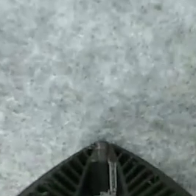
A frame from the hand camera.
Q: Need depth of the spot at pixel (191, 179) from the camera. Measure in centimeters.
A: 11.9 cm
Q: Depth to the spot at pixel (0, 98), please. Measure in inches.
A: 4.5 in
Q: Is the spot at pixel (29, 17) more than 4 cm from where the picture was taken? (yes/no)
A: yes
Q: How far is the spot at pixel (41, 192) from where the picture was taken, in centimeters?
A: 9.8 cm
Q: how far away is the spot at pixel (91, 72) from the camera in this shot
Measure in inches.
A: 4.4 in
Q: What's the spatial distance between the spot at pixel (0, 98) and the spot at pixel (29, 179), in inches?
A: 1.2 in
